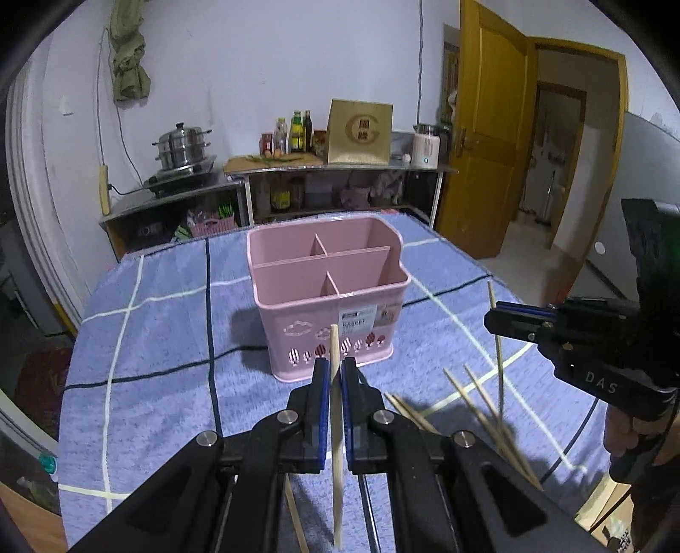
Query: How far back from the surface at column 114, row 293 is the surface at column 222, row 91 along the optical axis? Give it in cm. Reply in plain English.
Result: The surface at column 222, row 91 sits 63.6 cm further back.
Query: Tell me which of the surface at column 139, row 232 and the surface at column 553, row 383 sits nearer to the lens. Reply in plain English.
Result: The surface at column 553, row 383 is nearer.
Query: Between the surface at column 491, row 354 and the surface at column 214, row 309, what's the distance? Give it in cm. Reply in plain English.
Result: That's roughly 39.8 cm.
Query: Would the surface at column 491, row 354 be more than 40 cm from the camera in this shot? Return a boolean.
Result: false
Query: Work out how far the surface at column 553, row 383 is from the surface at column 114, row 293. Give it in cm. Reply in plain English.
Result: It comes to 75.4 cm.
Query: Estimate the camera's range to the surface at column 214, row 309. Give it in cm. Reply in plain English.
Result: Somewhere near 35.6 cm.
Query: Compute the depth of the surface at column 279, row 176 in camera coordinates. Give it in cm. Reply in plain English.
Result: 132.4 cm, roughly.
Query: Now find how far the surface at column 222, row 91 is from the surface at column 139, row 232. Give it in cm. Reply in plain English.
Result: Somewhere around 89.2 cm.
